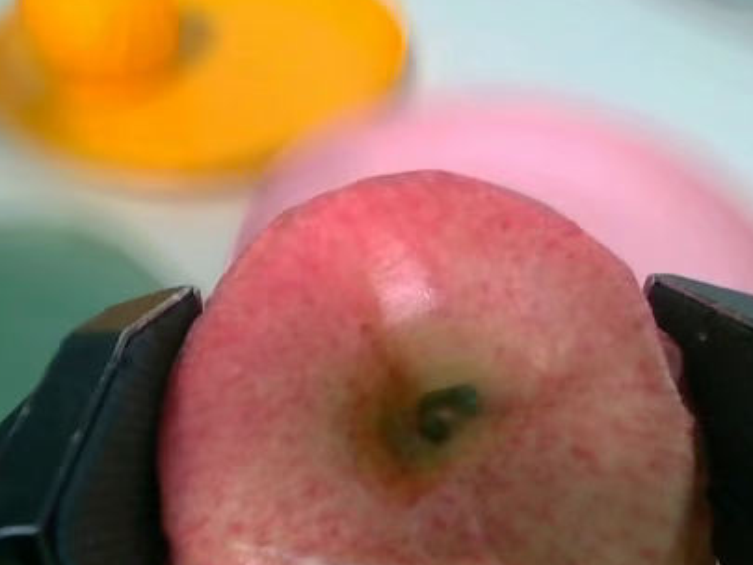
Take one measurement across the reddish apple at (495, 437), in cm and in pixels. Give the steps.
Physical size ≈ 5.4 cm
Edges: (160, 437), (692, 437)
Size in the image = 692 - 160 = 532 px
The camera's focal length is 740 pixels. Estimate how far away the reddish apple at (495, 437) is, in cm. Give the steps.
Depth = focal length × physical size / size in the image = 740 × 5.4 / 532 = 7.5 cm
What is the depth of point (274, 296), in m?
0.08
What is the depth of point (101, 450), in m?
0.07
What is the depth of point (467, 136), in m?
0.31
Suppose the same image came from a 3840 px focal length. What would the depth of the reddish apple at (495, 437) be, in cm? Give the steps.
Depth = focal length × physical size / size in the image = 3840 × 5.4 / 532 = 39.0 cm
